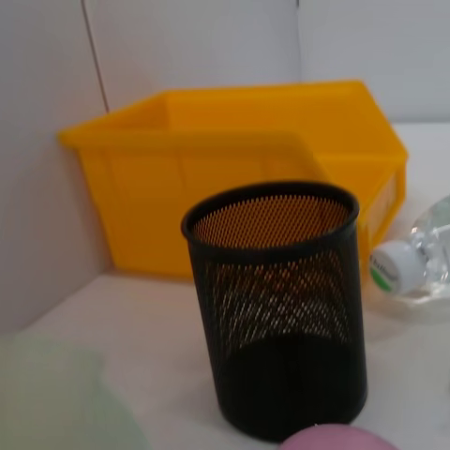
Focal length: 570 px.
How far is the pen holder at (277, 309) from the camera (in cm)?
27.1
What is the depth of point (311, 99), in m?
0.45
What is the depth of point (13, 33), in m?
0.37
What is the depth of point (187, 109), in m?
0.50
